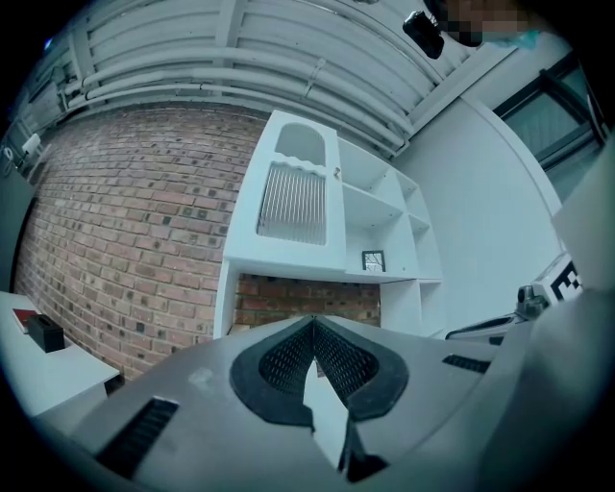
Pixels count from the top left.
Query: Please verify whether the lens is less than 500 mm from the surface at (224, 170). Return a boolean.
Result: false
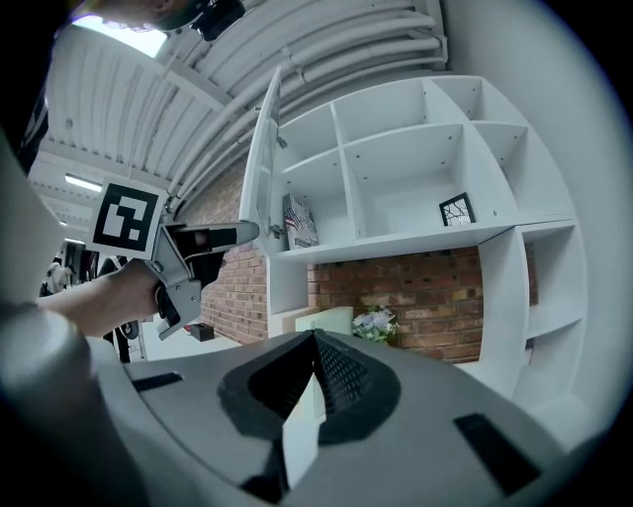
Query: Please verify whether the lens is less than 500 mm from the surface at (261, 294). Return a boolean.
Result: false
